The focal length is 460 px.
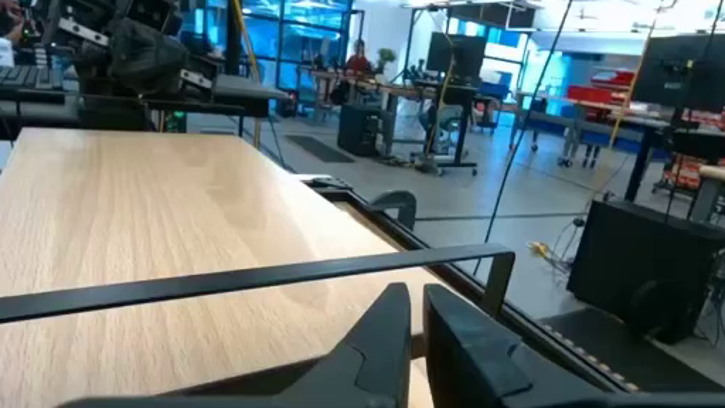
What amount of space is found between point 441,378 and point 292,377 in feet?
0.249

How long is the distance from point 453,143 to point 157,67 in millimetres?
4874

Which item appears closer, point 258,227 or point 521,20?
point 258,227

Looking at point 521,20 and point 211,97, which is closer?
point 211,97

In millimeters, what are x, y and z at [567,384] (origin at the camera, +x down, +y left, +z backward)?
(24, -27, -59)

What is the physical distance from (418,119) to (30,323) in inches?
200.27

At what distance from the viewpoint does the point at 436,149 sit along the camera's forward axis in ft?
16.990

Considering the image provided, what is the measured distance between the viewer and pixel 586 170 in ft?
17.533

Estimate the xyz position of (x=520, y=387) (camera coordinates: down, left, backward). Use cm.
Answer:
(2.4, -2.1, -5.9)

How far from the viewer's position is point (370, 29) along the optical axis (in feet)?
16.850

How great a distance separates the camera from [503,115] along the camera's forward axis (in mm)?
5499

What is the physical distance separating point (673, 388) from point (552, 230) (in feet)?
6.303

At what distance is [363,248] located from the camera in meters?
0.252

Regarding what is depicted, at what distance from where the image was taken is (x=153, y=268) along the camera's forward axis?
19.7 centimetres

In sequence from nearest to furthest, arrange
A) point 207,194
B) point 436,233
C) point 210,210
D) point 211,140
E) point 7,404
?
point 7,404, point 210,210, point 207,194, point 211,140, point 436,233

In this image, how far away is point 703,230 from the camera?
204.9cm

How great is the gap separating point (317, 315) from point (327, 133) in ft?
18.356

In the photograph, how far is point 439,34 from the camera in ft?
14.733

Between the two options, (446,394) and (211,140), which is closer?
(446,394)

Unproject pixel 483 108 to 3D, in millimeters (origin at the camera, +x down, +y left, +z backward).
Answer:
(-1120, -1424, -5409)

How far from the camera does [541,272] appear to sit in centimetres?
279.8

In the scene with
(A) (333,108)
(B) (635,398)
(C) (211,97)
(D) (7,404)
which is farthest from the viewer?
(A) (333,108)

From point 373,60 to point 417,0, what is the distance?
0.779 meters
